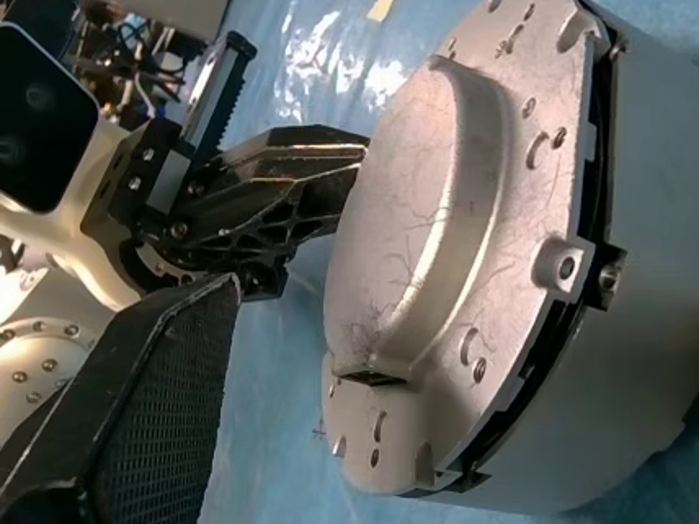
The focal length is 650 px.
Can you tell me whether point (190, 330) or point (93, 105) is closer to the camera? point (190, 330)
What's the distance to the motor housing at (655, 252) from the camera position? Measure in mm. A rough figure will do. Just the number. 76
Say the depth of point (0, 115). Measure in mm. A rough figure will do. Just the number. 169
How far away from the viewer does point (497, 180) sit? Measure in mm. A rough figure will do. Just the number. 89
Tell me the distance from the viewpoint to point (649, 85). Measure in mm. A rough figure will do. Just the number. 81
